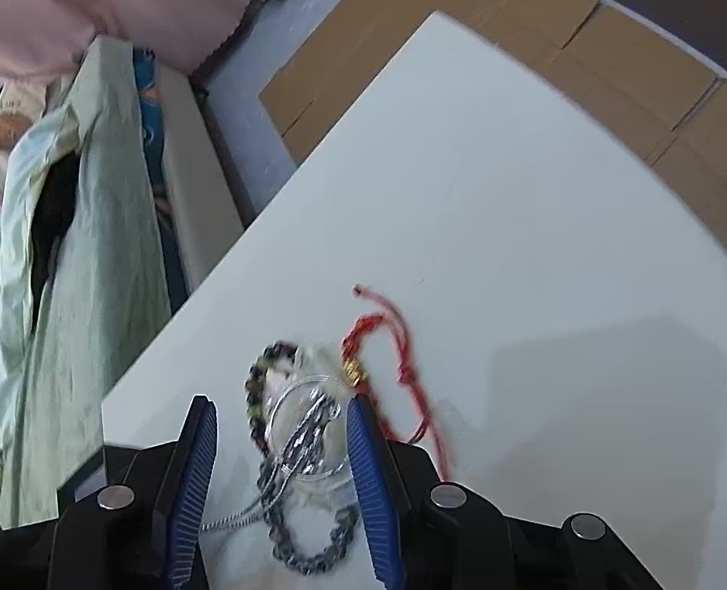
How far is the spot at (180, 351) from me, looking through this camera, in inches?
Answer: The spot at (180, 351) sits about 13.4 in away.
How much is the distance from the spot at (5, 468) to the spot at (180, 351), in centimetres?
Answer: It comes to 68.1 cm.
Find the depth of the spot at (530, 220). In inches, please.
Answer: Estimated at 7.4 in.
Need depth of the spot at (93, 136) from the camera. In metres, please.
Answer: About 0.792 m.
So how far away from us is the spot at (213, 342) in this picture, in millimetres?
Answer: 314 mm, roughly.
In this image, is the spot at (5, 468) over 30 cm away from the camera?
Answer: yes
